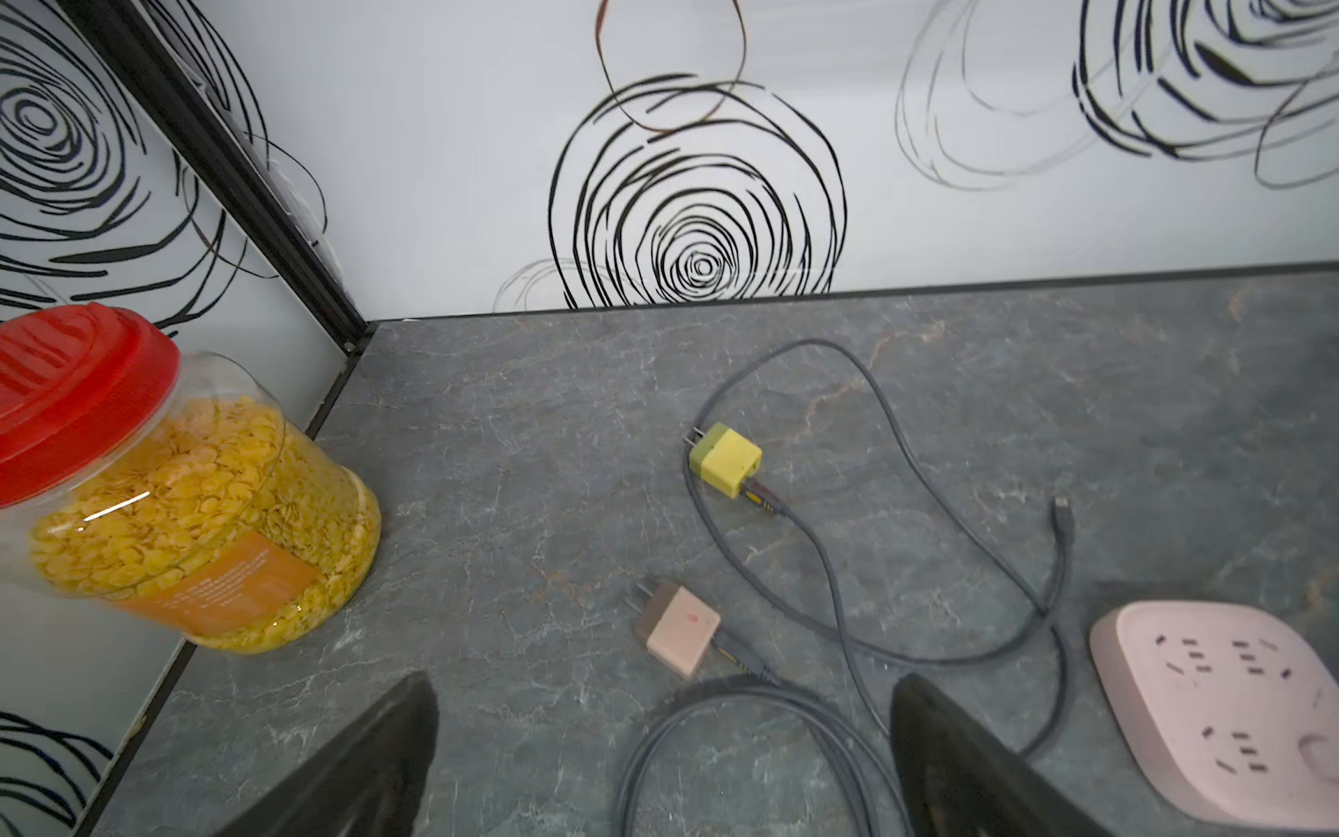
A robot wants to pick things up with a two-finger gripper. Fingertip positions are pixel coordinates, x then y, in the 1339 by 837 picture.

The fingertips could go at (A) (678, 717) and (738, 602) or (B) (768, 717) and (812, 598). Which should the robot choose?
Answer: A

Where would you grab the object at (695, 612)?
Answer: [[679, 702], [733, 613]]

